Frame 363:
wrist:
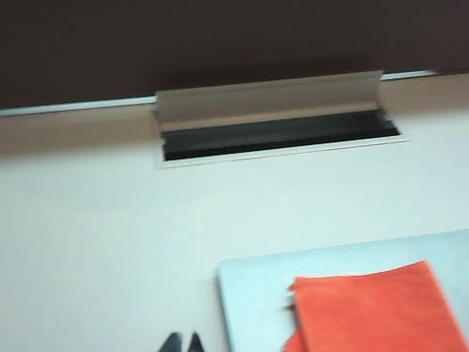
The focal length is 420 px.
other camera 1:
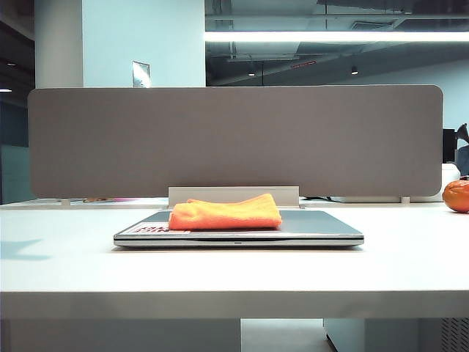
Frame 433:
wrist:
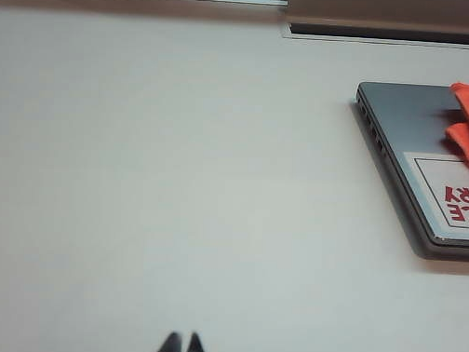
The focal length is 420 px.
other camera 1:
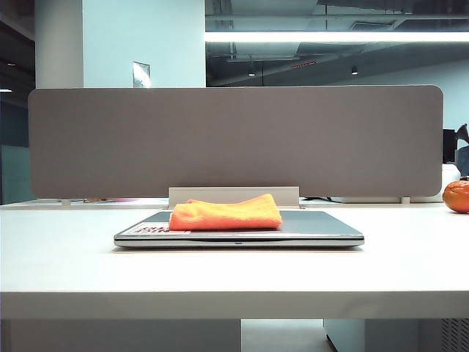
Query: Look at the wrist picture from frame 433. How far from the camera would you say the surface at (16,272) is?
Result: I'd say 25.1cm.
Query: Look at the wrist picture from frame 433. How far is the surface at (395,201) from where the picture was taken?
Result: It's roughly 32.8cm from the lens.
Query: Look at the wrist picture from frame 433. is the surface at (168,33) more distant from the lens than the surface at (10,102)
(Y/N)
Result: Y.
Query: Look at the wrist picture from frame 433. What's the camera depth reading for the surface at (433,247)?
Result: The surface at (433,247) sits about 27.6cm away.
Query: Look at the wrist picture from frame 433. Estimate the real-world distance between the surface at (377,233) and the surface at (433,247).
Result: 3.6cm or so.
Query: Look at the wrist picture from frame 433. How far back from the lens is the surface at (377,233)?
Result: About 29.8cm.
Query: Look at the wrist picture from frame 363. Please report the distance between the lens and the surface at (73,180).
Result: About 61.2cm.
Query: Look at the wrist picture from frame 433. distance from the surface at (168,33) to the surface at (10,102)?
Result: About 26.0cm apart.
